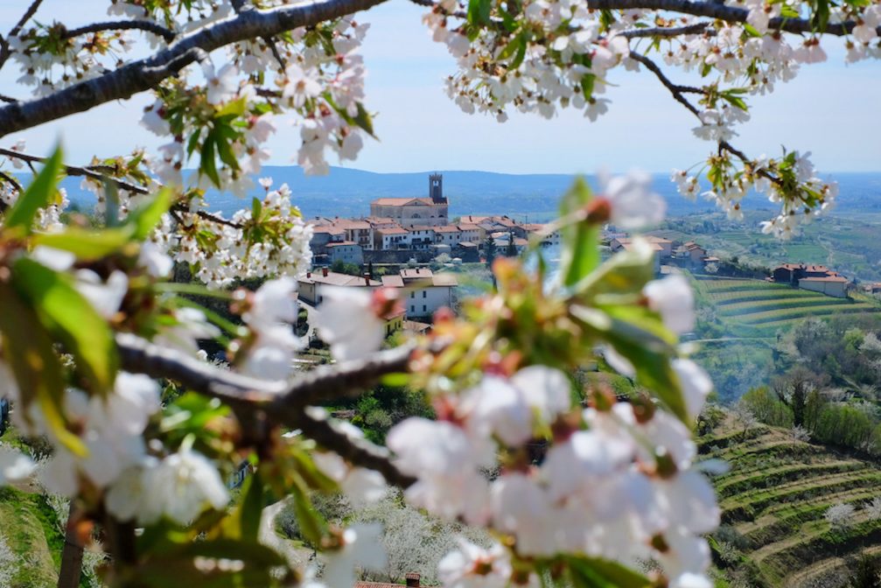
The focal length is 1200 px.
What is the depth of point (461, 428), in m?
1.359
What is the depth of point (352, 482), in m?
1.386
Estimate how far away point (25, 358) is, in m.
1.358
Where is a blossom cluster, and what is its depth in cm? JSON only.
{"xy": [771, 182], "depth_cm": 159.8}
